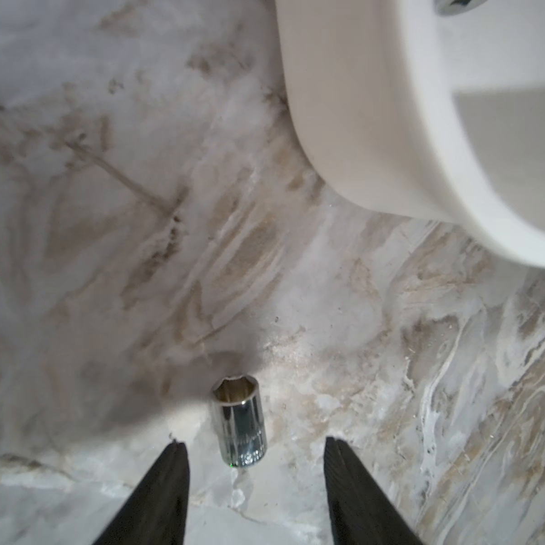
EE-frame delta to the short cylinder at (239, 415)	Left 0.6 cm, up 0.4 cm and forward 1.1 cm
